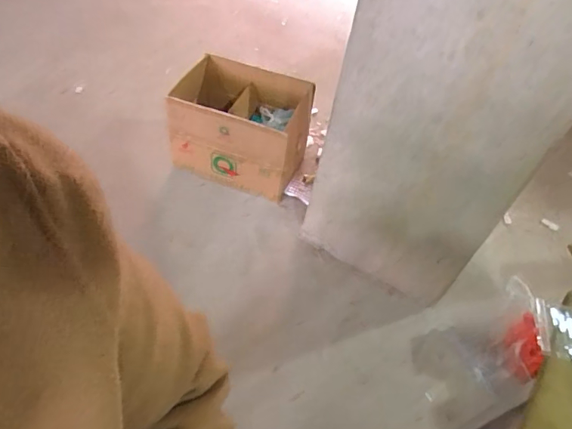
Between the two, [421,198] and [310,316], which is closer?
[421,198]

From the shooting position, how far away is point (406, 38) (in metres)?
0.881

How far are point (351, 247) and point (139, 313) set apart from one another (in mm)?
1144

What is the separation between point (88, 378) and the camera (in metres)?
0.189

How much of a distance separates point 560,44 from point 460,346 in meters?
0.783

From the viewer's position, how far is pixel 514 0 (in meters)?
0.745

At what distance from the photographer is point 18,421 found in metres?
0.178

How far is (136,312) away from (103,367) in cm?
6.1

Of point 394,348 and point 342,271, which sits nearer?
point 394,348

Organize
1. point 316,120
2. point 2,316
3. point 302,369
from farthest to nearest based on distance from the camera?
point 316,120, point 302,369, point 2,316

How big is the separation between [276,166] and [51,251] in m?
1.214

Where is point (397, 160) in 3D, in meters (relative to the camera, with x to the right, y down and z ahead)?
(0.255, -0.124, 1.056)

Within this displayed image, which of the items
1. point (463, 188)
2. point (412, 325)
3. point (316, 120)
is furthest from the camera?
point (316, 120)

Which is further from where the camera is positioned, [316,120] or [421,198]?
[316,120]

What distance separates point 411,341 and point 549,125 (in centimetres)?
67.4

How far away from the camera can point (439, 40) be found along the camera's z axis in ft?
2.790

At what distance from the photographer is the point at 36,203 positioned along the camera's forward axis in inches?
6.88

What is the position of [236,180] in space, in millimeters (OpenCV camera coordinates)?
(-164, -112, 1478)

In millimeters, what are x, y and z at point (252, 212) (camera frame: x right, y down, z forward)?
(-110, -6, 1486)

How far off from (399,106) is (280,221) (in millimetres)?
611

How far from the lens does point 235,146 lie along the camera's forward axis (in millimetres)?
1378

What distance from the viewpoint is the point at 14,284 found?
6.39 inches

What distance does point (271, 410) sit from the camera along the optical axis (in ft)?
3.563
